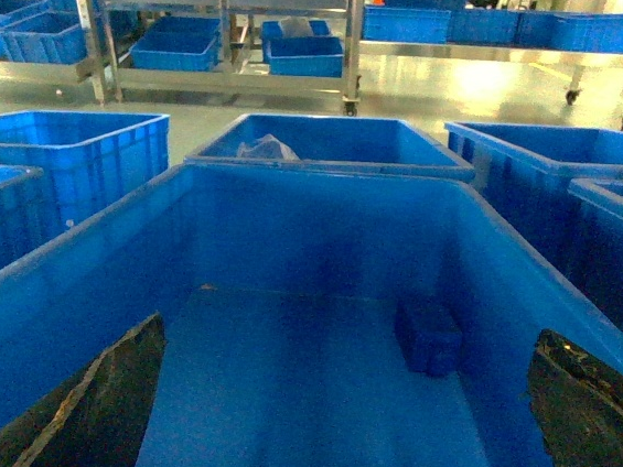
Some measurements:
| the surface at x=453, y=401 depth from viewpoint (centimetres) | 38.0 |
| the surface at x=599, y=319 range from camera (centimetres) | 22.8 |
| farthest of the surface at x=450, y=258 and the surface at x=14, y=347 | surface at x=450, y=258 |
| the surface at x=118, y=230 to the surface at x=297, y=386 straight line (centimetres) | 20.4 |
